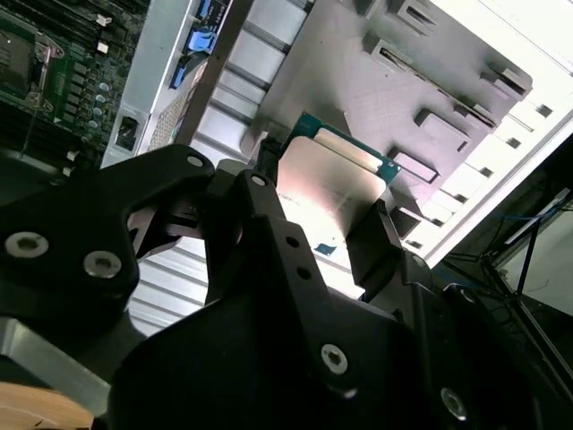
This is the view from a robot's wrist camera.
1. Estimate the camera's range to the cpu at column 327, row 179. I need it in cm.
15.1cm
2. In terms of distance to the camera, which is greater: point column 393, row 236 or point column 58, row 43?
Point column 58, row 43
3. Could you estimate how far point column 478, row 309 is from the camera in cm?
10.9cm
4. Do you think point column 536, row 221 or point column 468, row 163 is closer to the camera?
Point column 468, row 163
5. What's the spatial distance between point column 276, row 40 and the cpu at column 327, row 179 in cm?
22.1cm
6. Checking: how far is point column 276, row 40 from my camera right now in cm?
31.9cm
7. What's the depth of point column 57, row 138 in this frame in cm?
35.1cm
